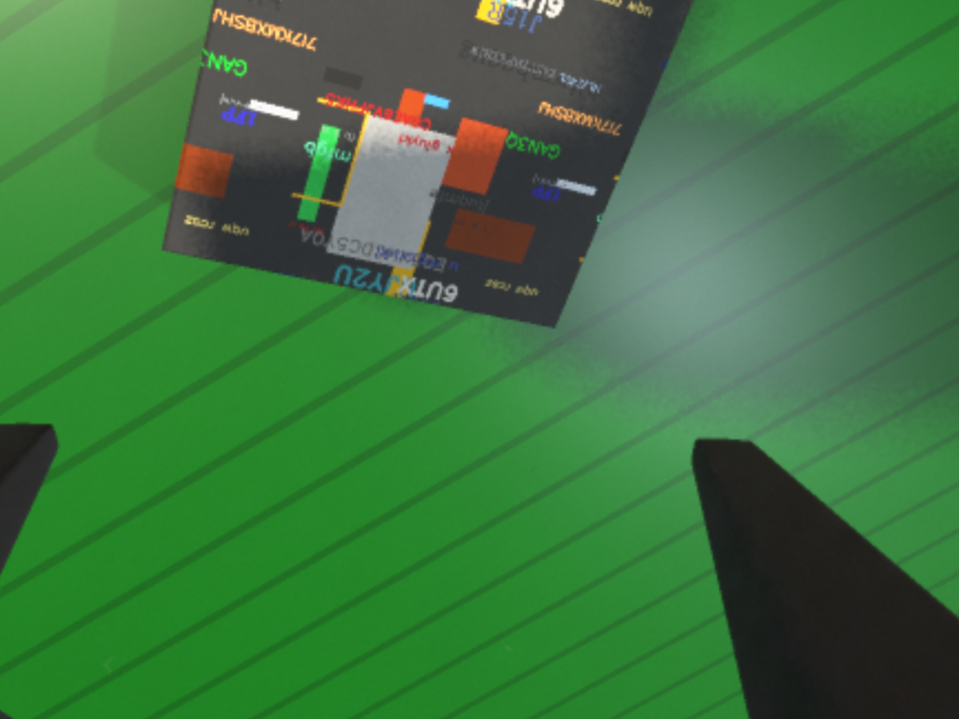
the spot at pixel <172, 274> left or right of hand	left
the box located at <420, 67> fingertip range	9.9 centimeters
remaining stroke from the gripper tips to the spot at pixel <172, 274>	10.7 centimeters
